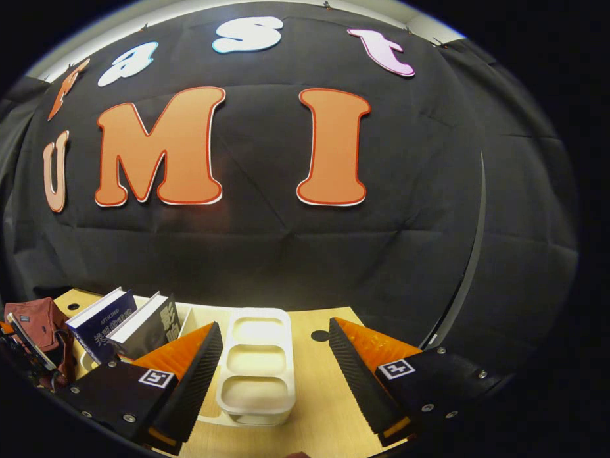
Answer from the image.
What's the distance to the point at (262,343) from the camera position? (Unit: mm)
Answer: Depth: 268 mm.
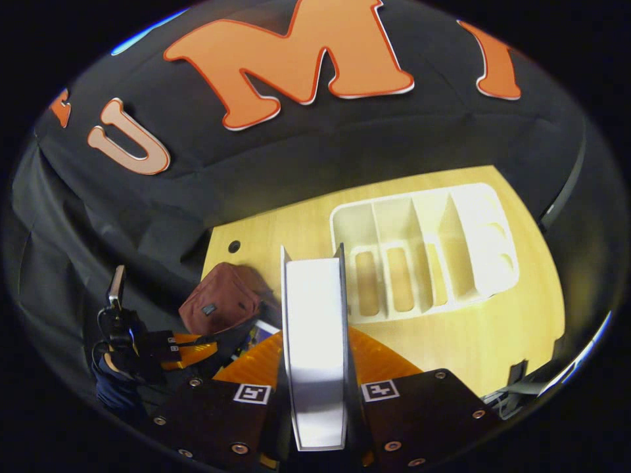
What's the distance to the point at (340,105) from the camera position? (Unit: mm)
Answer: Depth: 303 mm.
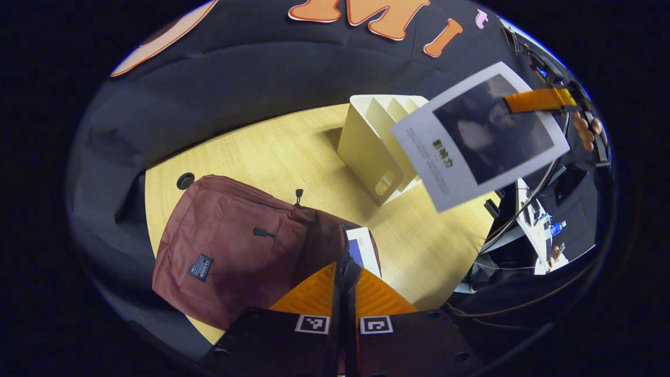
What's the distance to the point at (204,293) from the camera position? (Unit: mm)
Answer: Depth: 183 mm.
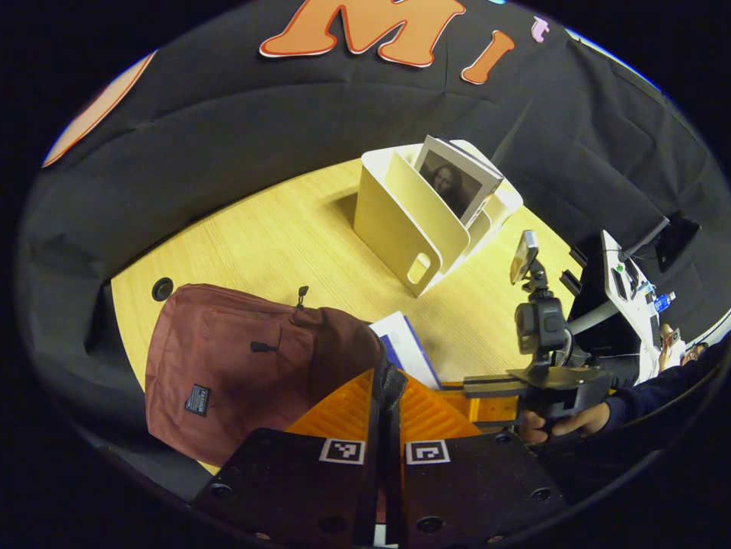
What's the distance to the point at (194,202) from the camera position? (Unit: mm)
Answer: Depth: 384 mm.
